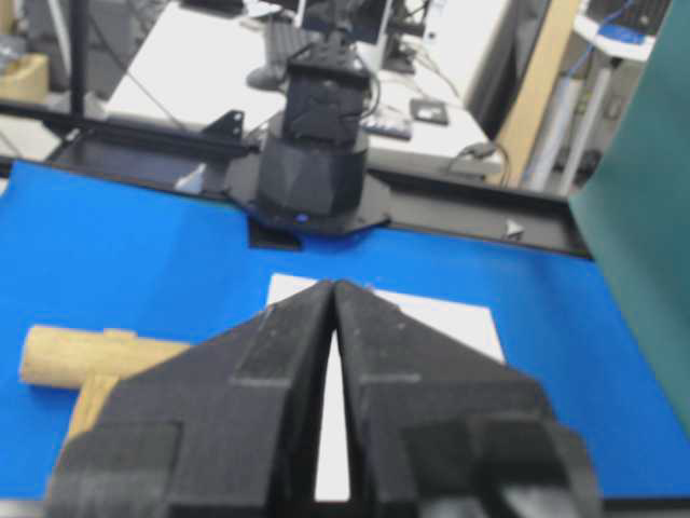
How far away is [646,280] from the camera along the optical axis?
0.724 meters

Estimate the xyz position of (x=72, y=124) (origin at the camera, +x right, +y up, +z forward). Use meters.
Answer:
(-0.366, 0.199, 0.958)

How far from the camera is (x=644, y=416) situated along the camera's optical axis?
62.9 centimetres

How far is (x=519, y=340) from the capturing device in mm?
693

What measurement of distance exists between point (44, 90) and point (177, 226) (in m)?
2.408

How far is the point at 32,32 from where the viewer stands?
290.2 cm

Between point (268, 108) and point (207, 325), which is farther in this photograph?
point (268, 108)

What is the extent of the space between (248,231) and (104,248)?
157mm

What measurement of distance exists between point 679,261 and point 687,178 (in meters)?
0.084

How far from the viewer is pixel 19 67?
270.9 centimetres

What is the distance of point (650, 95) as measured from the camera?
778mm

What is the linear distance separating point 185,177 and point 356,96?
0.287m

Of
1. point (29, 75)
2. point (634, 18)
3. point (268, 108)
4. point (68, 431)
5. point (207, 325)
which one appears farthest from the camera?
point (29, 75)

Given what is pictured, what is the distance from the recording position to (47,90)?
299.0 centimetres

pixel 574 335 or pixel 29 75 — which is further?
pixel 29 75

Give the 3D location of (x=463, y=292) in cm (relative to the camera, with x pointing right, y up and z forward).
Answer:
(13.2, -2.5, 75.6)

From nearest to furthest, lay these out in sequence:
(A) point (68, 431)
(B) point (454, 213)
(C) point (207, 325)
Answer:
(A) point (68, 431) < (C) point (207, 325) < (B) point (454, 213)

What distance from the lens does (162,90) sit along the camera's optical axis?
1195 millimetres

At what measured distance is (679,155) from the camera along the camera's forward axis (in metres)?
0.705

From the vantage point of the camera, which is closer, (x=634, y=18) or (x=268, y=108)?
(x=268, y=108)

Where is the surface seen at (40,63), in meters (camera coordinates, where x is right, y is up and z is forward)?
(-1.191, 0.821, 2.777)

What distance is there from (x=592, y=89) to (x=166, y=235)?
87.53 inches

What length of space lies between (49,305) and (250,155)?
0.368 metres
